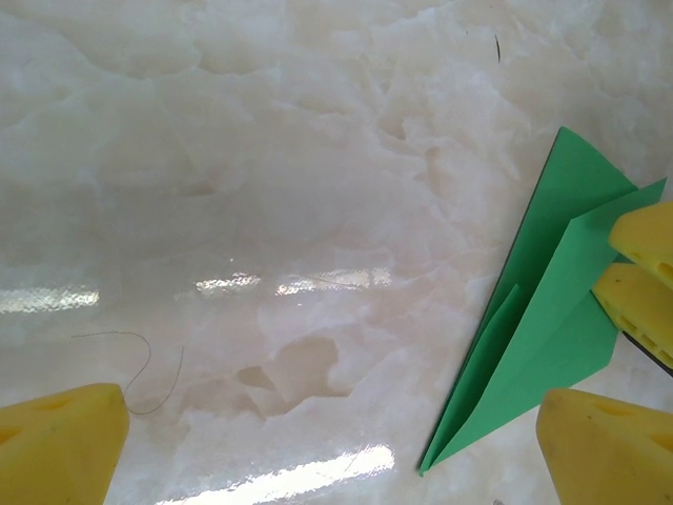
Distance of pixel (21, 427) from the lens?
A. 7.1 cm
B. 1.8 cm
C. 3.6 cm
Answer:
A.
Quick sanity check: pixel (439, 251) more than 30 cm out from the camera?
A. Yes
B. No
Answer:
B.
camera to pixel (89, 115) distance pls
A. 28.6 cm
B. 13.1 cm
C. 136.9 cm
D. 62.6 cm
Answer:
B.
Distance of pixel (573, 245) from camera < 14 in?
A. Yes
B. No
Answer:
A.
